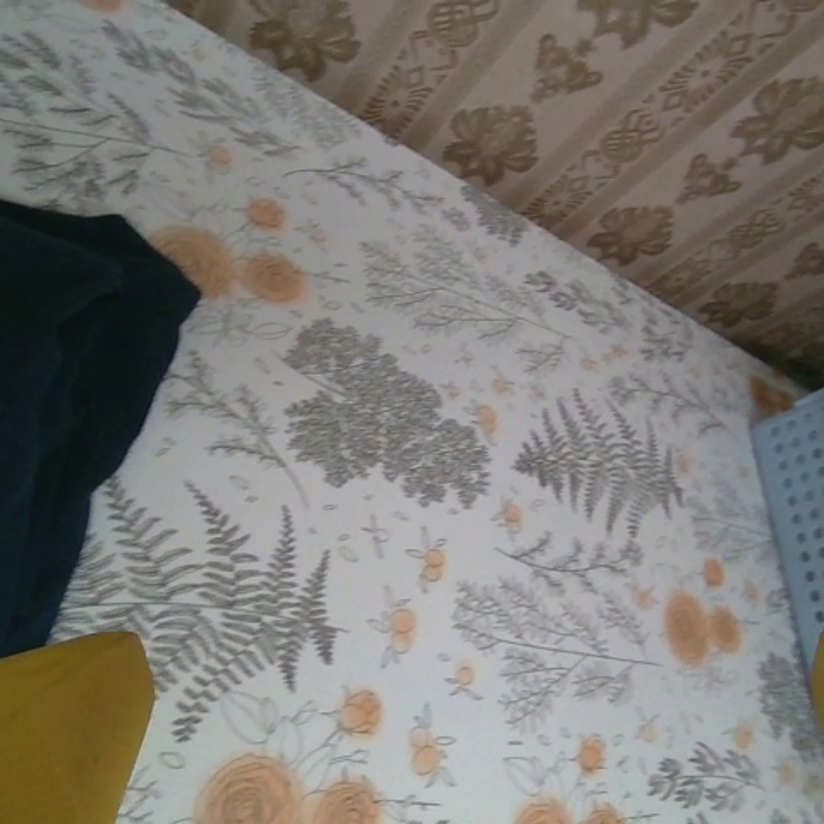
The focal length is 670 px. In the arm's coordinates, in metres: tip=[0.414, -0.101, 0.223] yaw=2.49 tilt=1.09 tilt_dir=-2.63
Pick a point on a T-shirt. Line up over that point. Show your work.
T-shirt: at (16, 430)
Spot straight below the gripper: (139, 730)
Offset right in the picture ≈ -0.065 m
Offset up in the picture ≈ 0.089 m
Picture right, in the arm's axes = (cos(yaw), sin(yaw)) = (cos(2.49), sin(2.49)) = (-0.795, 0.606)
Picture up, in the arm's axes = (-sin(yaw), cos(yaw)) = (-0.606, -0.795)
Move = offset right × picture right + offset up × picture up = -0.065 × (-0.795, 0.606) + 0.089 × (-0.606, -0.795) = (-0.002, -0.110) m
Target = tip + move = (0.414, -0.101) + (-0.002, -0.110) = (0.412, -0.211) m
Distance to move = √((-0.002)² + (-0.110)²) = 0.110 m
Lined up already (within 0.02 m)? 0.110 ≥ 0.02, so no
